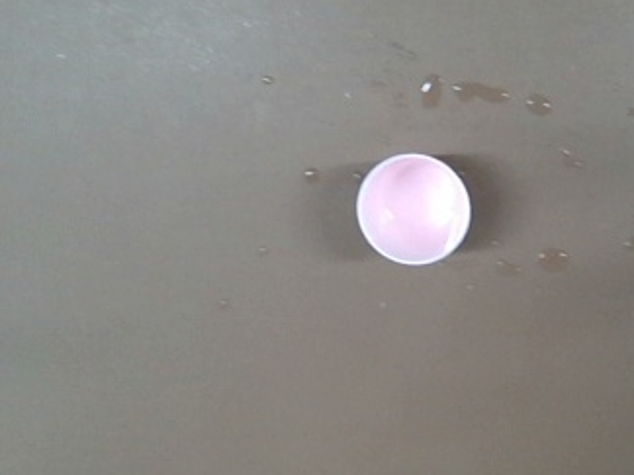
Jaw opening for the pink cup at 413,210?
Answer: I'd say 8.0 cm.
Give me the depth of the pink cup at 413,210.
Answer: Close to 55.6 cm.
